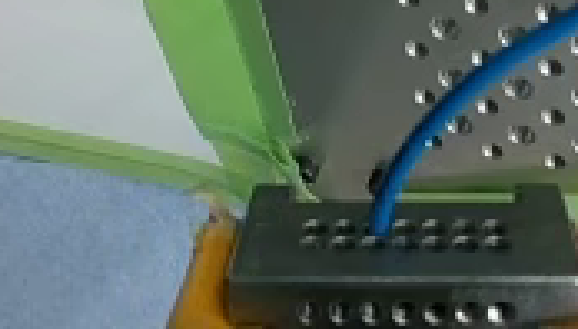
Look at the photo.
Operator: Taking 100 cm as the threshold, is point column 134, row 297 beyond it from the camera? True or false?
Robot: False.
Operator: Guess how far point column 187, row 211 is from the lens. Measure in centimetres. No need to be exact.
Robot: Estimated at 44 cm.
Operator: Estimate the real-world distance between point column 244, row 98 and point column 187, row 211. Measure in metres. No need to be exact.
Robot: Roughly 0.11 m in a straight line.
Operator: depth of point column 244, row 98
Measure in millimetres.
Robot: Its depth is about 348 mm.
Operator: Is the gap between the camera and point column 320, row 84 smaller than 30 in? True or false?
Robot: True.
